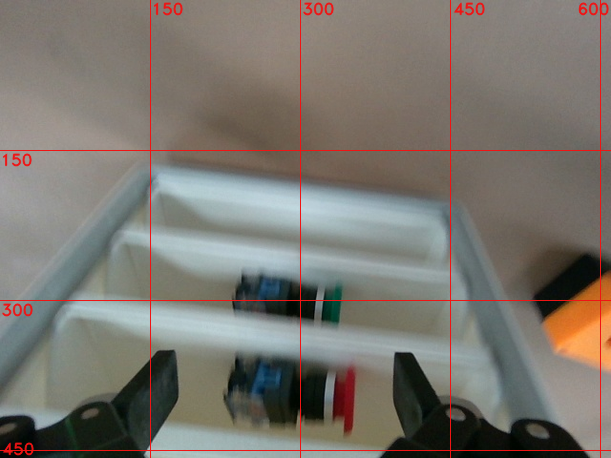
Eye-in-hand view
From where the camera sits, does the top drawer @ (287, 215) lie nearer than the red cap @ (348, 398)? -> nope
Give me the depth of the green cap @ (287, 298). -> 10.6 inches, roughly.
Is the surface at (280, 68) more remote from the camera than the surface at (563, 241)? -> nope
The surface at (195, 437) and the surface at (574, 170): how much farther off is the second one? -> Approximately 5.3 inches.
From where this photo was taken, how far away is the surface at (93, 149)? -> 13.0 inches.
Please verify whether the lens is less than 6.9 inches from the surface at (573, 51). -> nope
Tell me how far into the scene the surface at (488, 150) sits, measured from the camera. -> Estimated at 11.5 inches.
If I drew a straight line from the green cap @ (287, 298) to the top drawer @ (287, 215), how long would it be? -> Around 3.3 inches.
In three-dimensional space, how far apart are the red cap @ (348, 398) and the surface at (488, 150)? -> 8.5 inches
